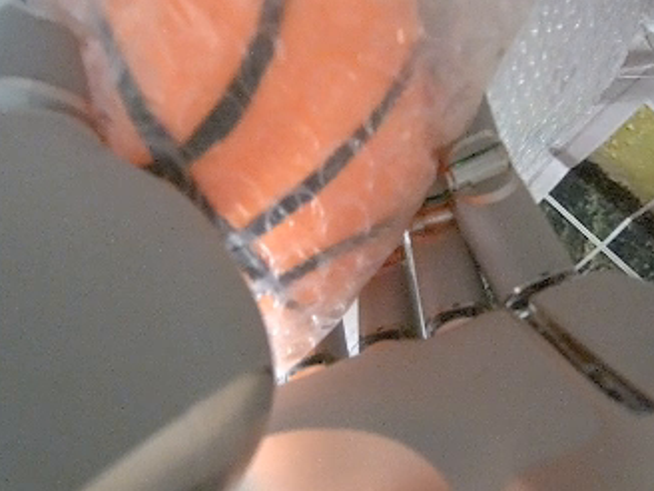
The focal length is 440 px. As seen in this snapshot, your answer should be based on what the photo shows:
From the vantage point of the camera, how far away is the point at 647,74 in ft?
1.49

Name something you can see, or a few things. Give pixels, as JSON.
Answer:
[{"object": "ball", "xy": [238, 40]}]

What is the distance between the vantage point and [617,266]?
1.395 feet

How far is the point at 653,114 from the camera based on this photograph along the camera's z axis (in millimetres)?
441

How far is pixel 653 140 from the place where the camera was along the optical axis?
1.441 ft

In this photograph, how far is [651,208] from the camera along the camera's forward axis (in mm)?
426
